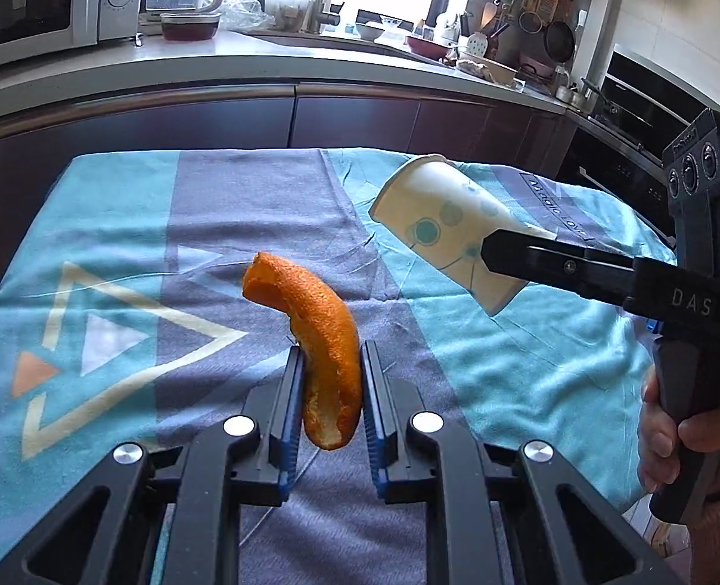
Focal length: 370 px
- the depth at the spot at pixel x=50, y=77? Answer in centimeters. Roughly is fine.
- 29 centimeters.
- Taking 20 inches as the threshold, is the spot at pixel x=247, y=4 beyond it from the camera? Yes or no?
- Yes.
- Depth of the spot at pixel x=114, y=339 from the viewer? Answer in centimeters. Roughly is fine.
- 18 centimeters.
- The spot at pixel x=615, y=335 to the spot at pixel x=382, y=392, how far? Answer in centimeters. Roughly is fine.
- 32 centimeters.
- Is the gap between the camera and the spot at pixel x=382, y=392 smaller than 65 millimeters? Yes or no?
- No.
